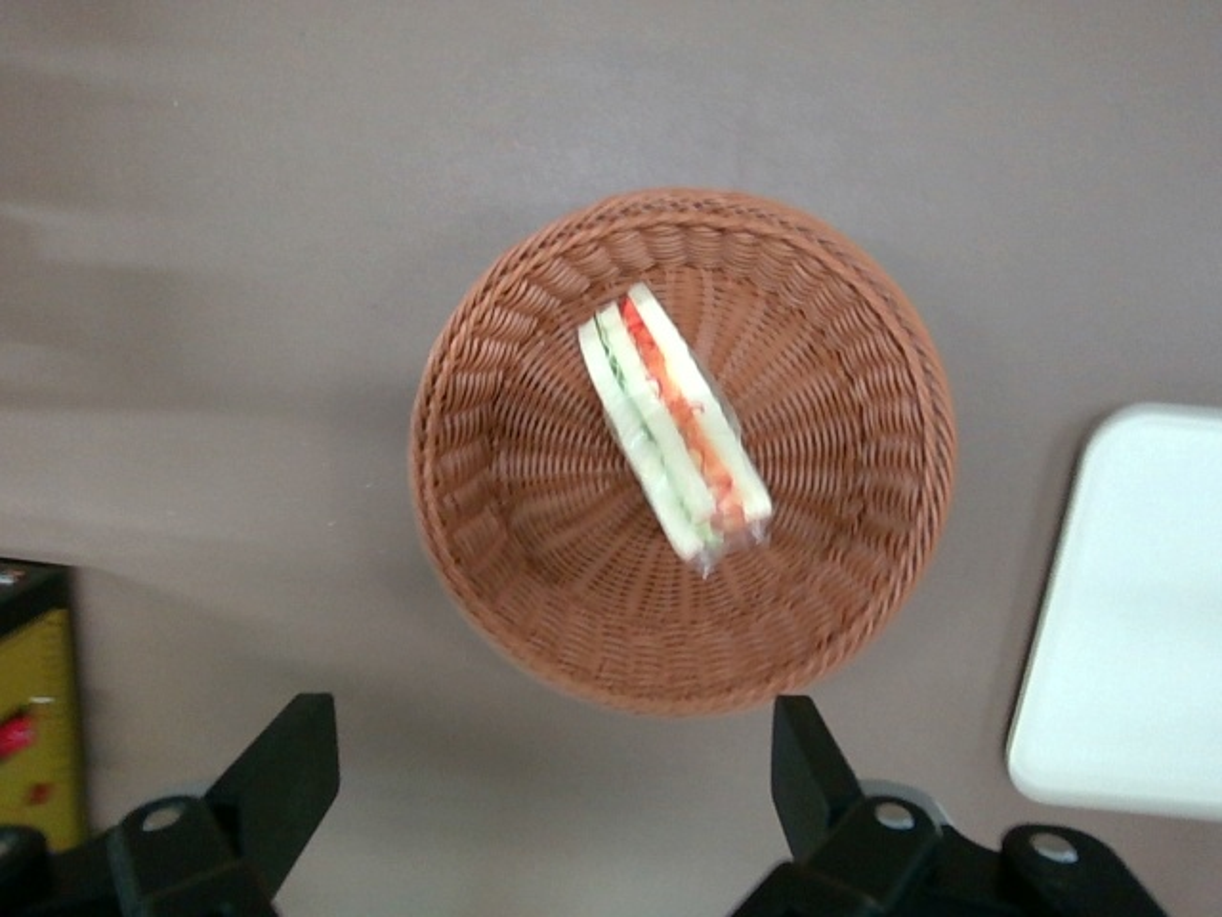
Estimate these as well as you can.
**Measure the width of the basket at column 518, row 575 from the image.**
291 millimetres

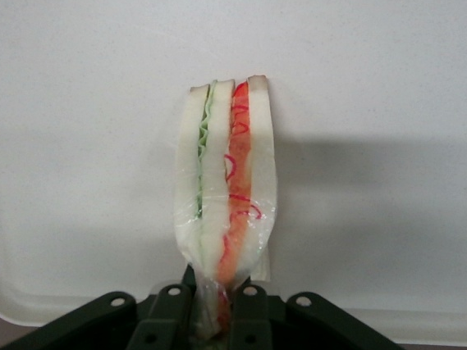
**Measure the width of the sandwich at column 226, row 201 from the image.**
47 millimetres

